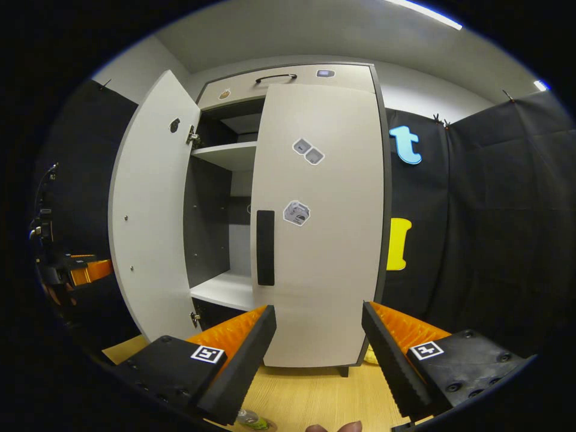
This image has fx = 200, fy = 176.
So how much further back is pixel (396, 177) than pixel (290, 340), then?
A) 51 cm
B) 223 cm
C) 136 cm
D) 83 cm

A) 51 cm

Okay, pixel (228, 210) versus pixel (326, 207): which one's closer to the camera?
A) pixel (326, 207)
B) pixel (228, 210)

A) pixel (326, 207)

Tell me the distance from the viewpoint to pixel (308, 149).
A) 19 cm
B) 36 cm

B) 36 cm

